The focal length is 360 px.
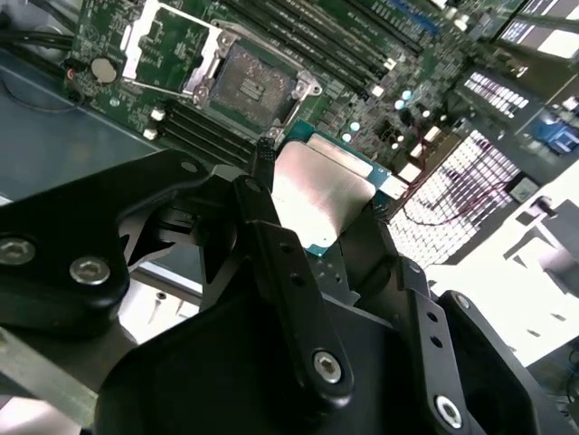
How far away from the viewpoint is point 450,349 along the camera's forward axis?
0.08m

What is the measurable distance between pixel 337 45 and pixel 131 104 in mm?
185

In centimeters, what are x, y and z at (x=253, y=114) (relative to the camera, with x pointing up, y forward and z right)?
(8.9, 31.6, -3.0)

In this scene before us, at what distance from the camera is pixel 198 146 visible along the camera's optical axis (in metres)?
0.34

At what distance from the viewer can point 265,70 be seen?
295mm

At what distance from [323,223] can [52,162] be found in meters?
0.22

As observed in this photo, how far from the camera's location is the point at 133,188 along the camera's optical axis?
88 millimetres

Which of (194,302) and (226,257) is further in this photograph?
(194,302)

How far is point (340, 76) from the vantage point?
0.29 metres

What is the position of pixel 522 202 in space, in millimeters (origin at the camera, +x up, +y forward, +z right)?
(7, 189, 125)

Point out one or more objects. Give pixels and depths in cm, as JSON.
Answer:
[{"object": "cpu", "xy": [318, 186], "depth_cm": 14.7}, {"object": "open socket", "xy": [250, 82], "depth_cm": 30.1}]

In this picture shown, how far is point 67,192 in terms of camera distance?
7.7 cm

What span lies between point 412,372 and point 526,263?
43.5 centimetres

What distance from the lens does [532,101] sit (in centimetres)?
20.9

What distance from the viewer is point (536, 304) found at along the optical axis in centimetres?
46.4

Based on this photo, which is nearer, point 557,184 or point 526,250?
point 557,184

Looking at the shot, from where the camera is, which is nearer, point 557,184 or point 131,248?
point 131,248

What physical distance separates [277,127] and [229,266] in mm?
244
